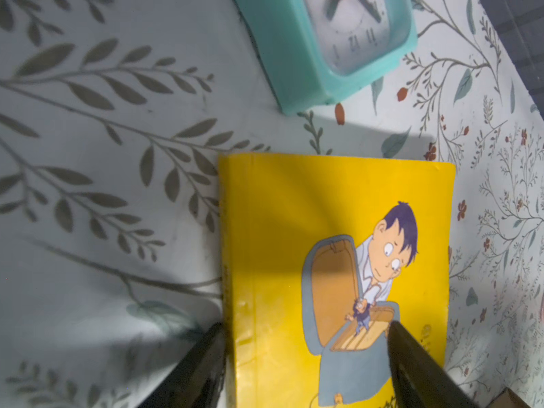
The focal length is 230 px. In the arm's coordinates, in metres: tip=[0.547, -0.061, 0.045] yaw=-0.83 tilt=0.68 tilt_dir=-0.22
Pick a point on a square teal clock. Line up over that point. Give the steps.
Square teal clock: pixel (332, 53)
Spot straight below the gripper: (300, 328)
Error right in the picture ≈ 0.003 m
Error up in the picture ≈ 0.100 m
Picture right, in the arm's axes = (cos(yaw), sin(yaw)) = (cos(-0.83), sin(-0.83)) = (0.675, -0.738)
Picture up, in the arm's axes = (-sin(yaw), cos(yaw)) = (0.738, 0.675)
Move = error right * picture right + error up * picture up = 0.003 * (0.675, -0.738) + 0.100 * (0.738, 0.675) = (0.076, 0.065) m
Target = tip + move = (0.547, -0.061) + (0.076, 0.065) = (0.623, 0.004) m
Length of the move = sqrt(0.076^2 + 0.065^2) = 0.100 m
Lined up to begin with (within 0.02 m)? 0.100 >= 0.02, so no
